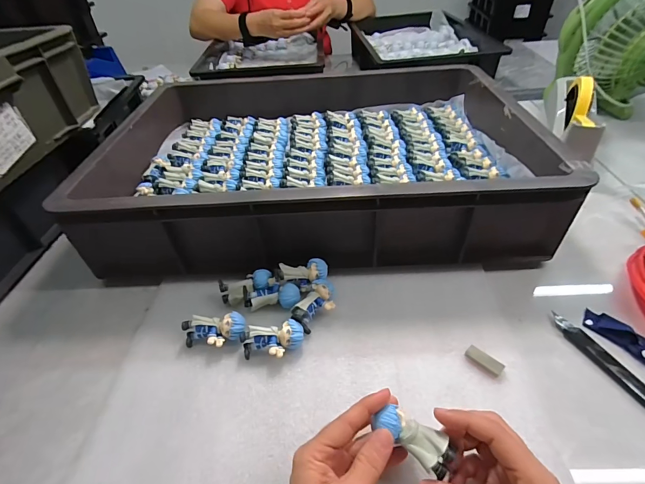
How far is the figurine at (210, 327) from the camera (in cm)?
37.0
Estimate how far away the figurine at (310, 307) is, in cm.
39.0
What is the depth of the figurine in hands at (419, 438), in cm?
25.9
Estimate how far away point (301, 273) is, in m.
0.399
